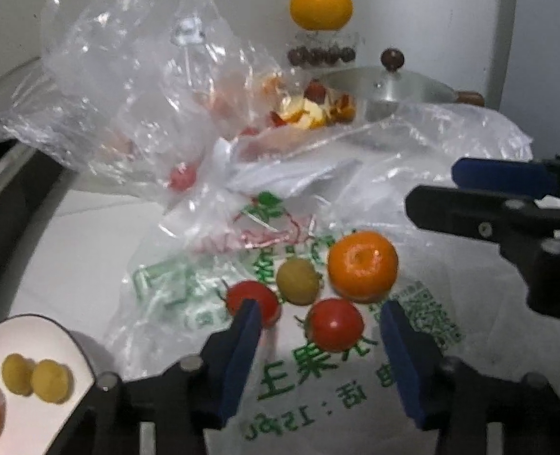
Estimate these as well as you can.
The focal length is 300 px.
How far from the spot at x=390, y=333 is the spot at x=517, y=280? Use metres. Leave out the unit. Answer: 0.141
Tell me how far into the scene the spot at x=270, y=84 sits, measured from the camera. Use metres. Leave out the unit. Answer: 0.355
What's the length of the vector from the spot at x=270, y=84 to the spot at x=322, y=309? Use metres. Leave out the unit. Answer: 0.312
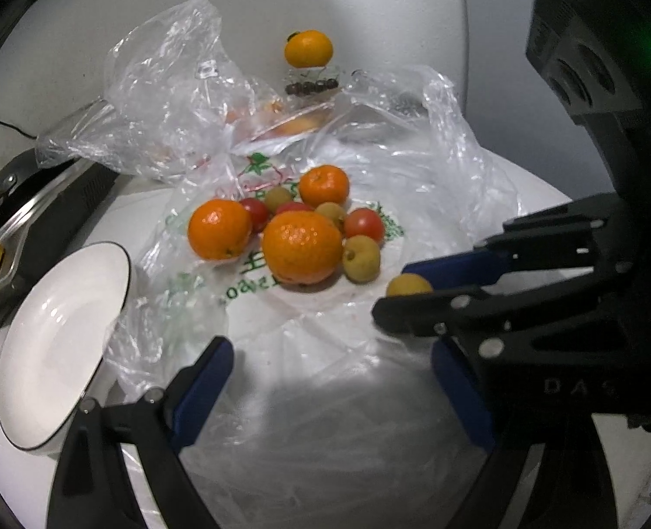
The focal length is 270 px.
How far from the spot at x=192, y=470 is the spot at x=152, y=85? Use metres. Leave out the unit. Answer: 0.367
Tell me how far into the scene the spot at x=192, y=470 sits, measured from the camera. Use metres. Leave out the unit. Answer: 0.077
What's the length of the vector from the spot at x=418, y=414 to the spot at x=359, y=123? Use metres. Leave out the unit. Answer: 0.231
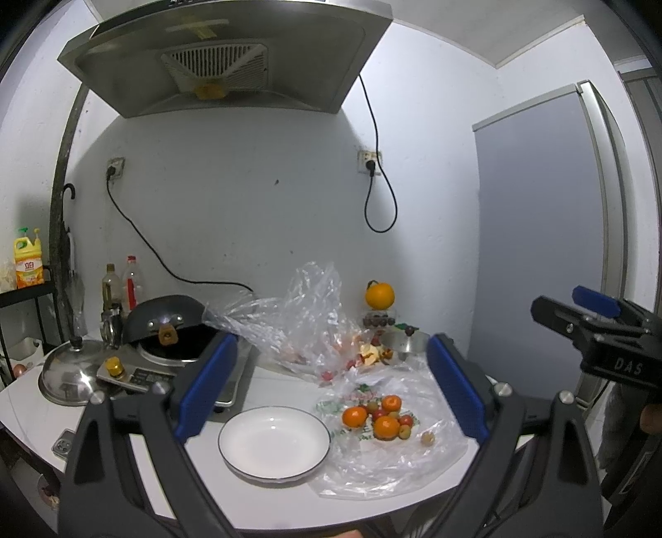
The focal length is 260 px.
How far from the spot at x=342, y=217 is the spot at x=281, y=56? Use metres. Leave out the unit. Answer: 0.584
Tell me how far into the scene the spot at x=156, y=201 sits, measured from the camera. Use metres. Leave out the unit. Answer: 0.733
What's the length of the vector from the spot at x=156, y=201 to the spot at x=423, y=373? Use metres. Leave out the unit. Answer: 0.977
